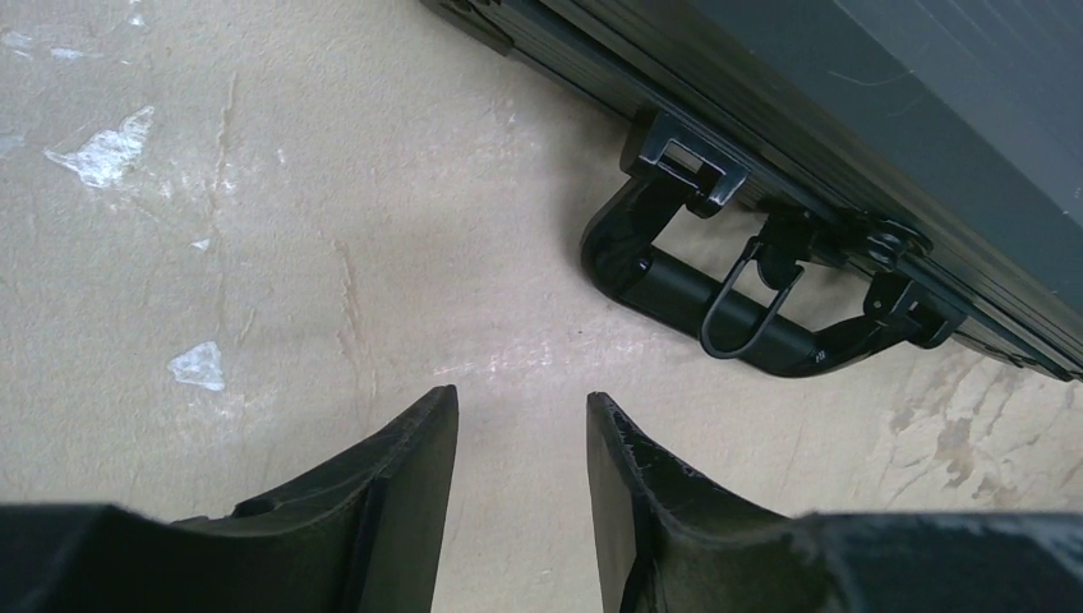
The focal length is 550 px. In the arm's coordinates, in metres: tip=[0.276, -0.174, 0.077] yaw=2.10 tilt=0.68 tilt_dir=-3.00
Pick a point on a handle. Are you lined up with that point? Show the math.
Handle: pixel (728, 307)
Going straight down, the gripper lands at: (476, 336)
Offset right in the picture ≈ 0.095 m
Offset up in the picture ≈ 0.012 m
Picture right, in the arm's axes = (cos(yaw), sin(yaw)) = (cos(2.10), sin(2.10)) = (-0.505, 0.863)
Picture up, in the arm's axes = (-sin(yaw), cos(yaw)) = (-0.863, -0.505)
Move = offset right × picture right + offset up × picture up = 0.095 × (-0.505, 0.863) + 0.012 × (-0.863, -0.505) = (-0.058, 0.076) m
New position = tip + move = (0.276, -0.174) + (-0.058, 0.076) = (0.218, -0.098) m
Length of the move = √((-0.058)² + 0.076²) = 0.096 m
Lined up (within 0.02 m)? 0.096 ≥ 0.02, so no
